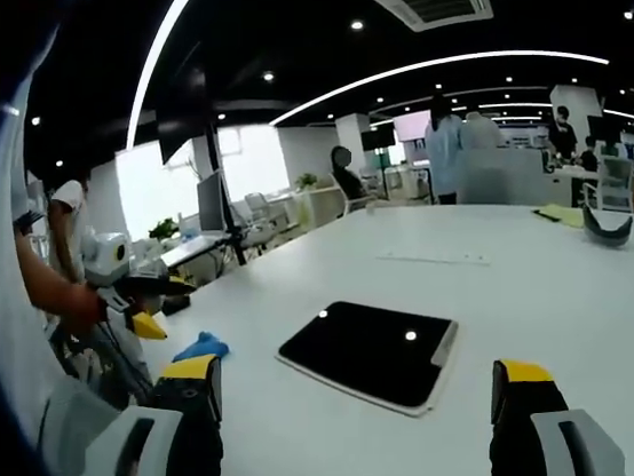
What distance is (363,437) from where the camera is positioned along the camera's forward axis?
0.557ft

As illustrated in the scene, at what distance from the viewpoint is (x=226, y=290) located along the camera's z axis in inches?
25.51

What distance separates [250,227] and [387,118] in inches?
176.36

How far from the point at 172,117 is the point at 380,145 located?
364.9 centimetres

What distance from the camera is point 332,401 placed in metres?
0.23

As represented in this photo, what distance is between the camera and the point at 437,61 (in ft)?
8.62

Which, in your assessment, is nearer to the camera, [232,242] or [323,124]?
[232,242]

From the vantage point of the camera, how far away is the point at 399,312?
346 mm

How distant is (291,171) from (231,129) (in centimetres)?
180.0

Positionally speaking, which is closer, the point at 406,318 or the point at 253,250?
the point at 406,318

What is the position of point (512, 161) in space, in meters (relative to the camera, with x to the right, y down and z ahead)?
(0.878, -0.378, 0.800)

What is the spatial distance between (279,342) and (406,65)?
4.17 metres

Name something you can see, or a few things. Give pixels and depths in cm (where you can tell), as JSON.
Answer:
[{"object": "table", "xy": [605, 317]}, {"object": "cloth", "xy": [200, 347], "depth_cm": 35.9}, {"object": "mirror", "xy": [367, 352]}]

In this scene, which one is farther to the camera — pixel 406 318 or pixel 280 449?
pixel 406 318

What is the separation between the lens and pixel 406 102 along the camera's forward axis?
16.401 feet

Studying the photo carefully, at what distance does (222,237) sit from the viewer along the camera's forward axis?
0.86m

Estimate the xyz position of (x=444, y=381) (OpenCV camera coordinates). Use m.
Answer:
(0.137, 0.158, 0.203)

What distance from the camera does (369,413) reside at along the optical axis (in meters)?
0.20
